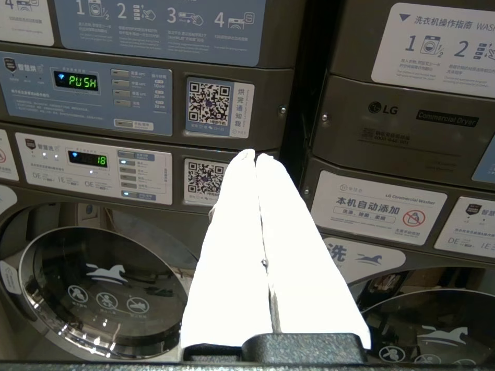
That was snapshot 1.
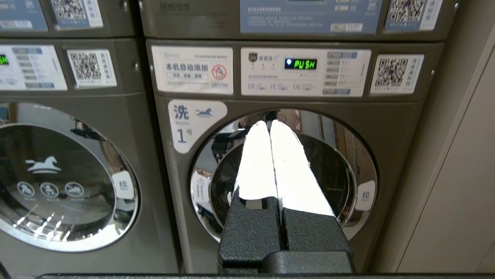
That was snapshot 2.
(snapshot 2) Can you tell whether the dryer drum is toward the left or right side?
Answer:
right
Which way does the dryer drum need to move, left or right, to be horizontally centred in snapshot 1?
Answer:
right
